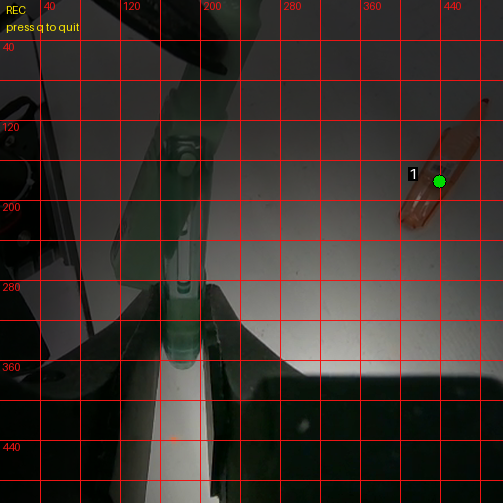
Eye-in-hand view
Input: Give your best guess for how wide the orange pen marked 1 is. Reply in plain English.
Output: Measured across, the orange pen marked 1 comes to 1.0 inches.
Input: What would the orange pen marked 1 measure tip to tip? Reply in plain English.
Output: The overall length of the orange pen marked 1 works out to 4.7 inches.
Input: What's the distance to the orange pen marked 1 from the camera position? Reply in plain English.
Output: The orange pen marked 1 lies at roughly 12.9 inches from the camera.
